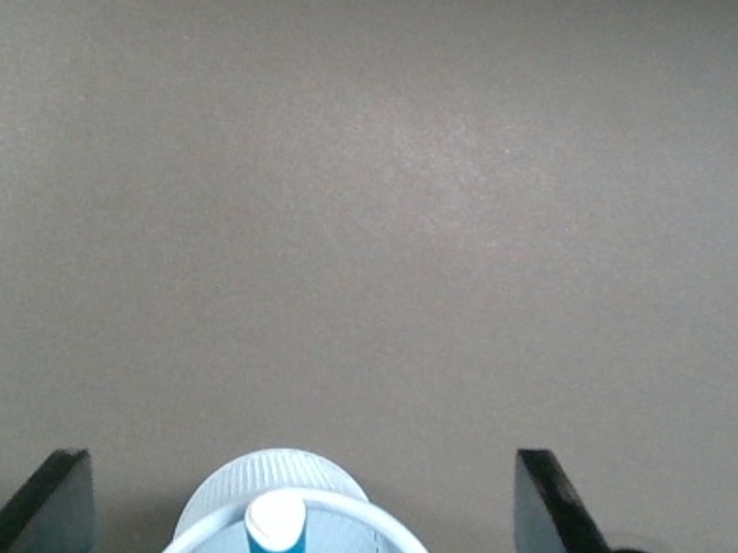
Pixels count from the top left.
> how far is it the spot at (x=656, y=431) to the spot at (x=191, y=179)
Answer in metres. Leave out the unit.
0.226
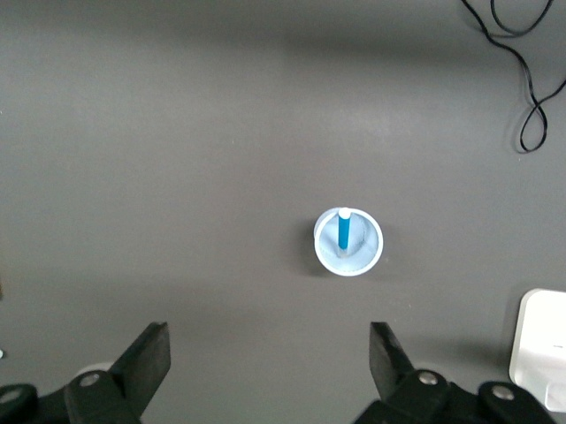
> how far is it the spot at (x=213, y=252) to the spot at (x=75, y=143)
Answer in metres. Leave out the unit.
0.284
